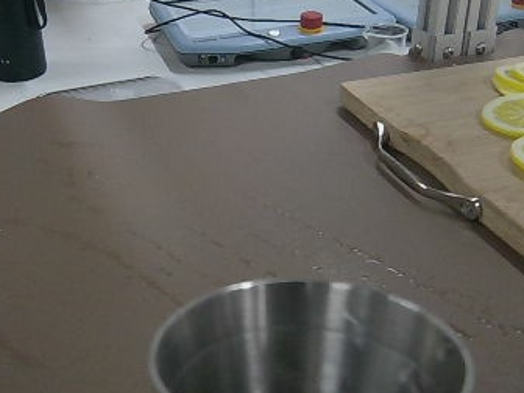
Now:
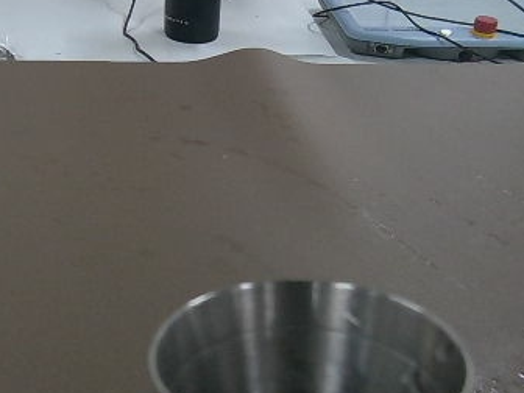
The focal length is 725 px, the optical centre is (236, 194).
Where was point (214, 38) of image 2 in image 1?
[41, 72]
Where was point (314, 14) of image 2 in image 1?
[147, 30]
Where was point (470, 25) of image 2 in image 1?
[297, 22]
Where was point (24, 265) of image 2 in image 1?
out of view
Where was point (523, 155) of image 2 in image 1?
[313, 172]
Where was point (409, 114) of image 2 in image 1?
[203, 144]
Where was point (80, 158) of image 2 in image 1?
out of view
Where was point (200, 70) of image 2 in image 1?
out of view
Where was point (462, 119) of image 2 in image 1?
[257, 141]
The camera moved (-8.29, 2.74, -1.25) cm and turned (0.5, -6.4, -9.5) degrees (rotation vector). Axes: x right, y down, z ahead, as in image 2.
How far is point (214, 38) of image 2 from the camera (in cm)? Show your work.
In image 1: (41, 72)
Lens distortion: small
With the camera's turn undone = (41, 72) rotated by (-0.5, 6.4, 9.5) degrees = (147, 58)
Parallax in x = 147 - 214 = -67 px
Pixels from centre = 147 - 236 = -89 px
Depth = (focal length * move right - pixels from centre * move ahead) / parallax = (725 * (-8.29) - (-89) * (-1.25)) / (-67) = (-6010.25 - 111.25) / (-67) = -6121.5 / (-67) = 91.4 cm
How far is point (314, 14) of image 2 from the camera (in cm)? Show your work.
In image 1: (147, 30)
Lens distortion: small
With the camera's turn undone = (147, 30) rotated by (-0.5, 6.4, 9.5) degrees = (256, 32)
Parallax in x = 256 - 314 = -58 px
Pixels from centre = 256 - 236 = 20 px
Depth = (focal length * move right - pixels from centre * move ahead) / parallax = (725 * (-8.29) - 20 * (-1.25)) / (-58) = (-6010.25 - (-25)) / (-58) = -5985.25 / (-58) = 103.2 cm
